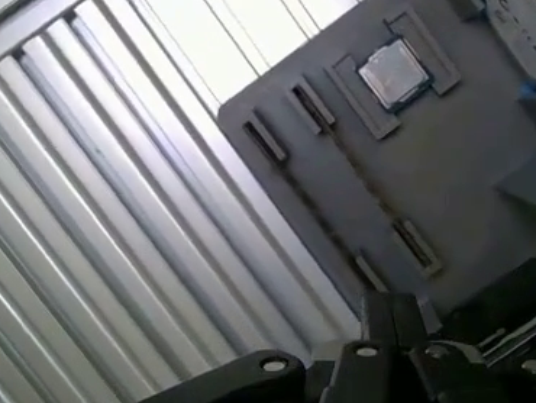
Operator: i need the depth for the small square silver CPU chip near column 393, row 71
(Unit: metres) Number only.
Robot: 0.344
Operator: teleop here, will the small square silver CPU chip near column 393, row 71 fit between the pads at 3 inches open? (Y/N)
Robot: Y
